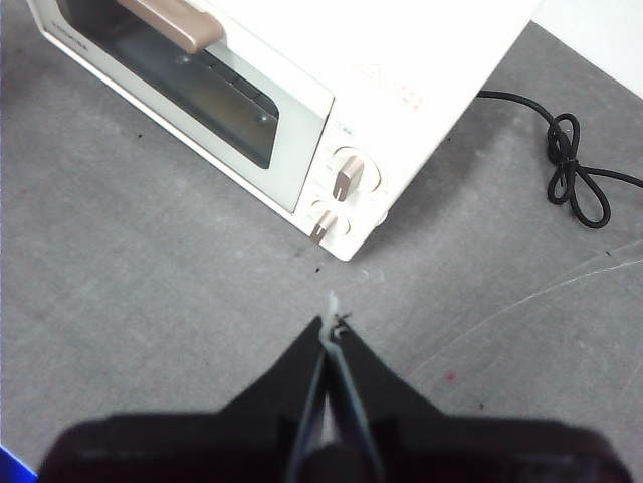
Depth comparison of the point at (130, 89) and the point at (527, 208): the farther is the point at (527, 208).
Judging by eye, the point at (219, 174) is 44.7 cm from the camera.
Relative to the camera, the point at (481, 223) sits at a depth of 50.0 cm.
From the lens, the point at (47, 329) is about 35.5 cm away.
Measured from the camera, the farther of the point at (385, 48) and the point at (103, 223) is the point at (103, 223).
The point at (219, 174) and the point at (103, 223) sit about 11.3 cm from each other.
The distance from the point at (130, 89) to the point at (481, 223) is 38.1 cm.
